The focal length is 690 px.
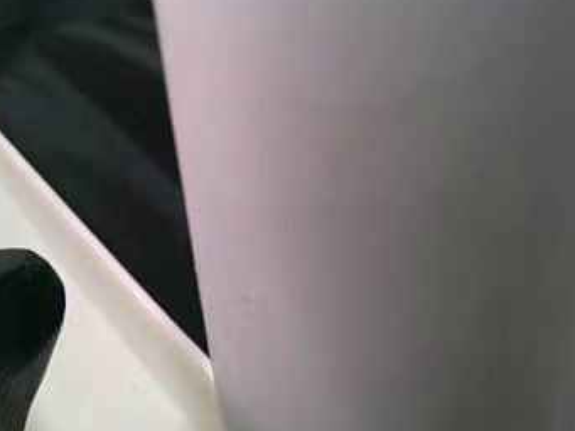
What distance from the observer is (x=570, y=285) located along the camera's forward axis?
57 mm

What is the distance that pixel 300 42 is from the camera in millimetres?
46

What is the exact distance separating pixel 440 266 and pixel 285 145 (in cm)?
1.6

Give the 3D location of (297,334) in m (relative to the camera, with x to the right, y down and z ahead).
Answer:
(0.001, 0.010, 0.057)

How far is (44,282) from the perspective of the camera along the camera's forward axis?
89 mm

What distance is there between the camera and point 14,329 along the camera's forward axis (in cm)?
7.7

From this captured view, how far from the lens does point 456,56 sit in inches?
1.85

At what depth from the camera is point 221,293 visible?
2.30 inches

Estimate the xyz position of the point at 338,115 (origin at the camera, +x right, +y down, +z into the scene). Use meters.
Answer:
(0.003, -0.007, 0.049)

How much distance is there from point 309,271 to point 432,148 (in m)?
0.01

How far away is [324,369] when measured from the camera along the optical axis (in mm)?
58

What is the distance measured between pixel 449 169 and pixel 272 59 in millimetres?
15

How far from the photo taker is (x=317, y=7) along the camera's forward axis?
0.147 ft

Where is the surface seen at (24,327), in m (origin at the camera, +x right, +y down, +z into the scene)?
(-0.031, 0.013, 0.079)

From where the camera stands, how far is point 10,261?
8.6 cm
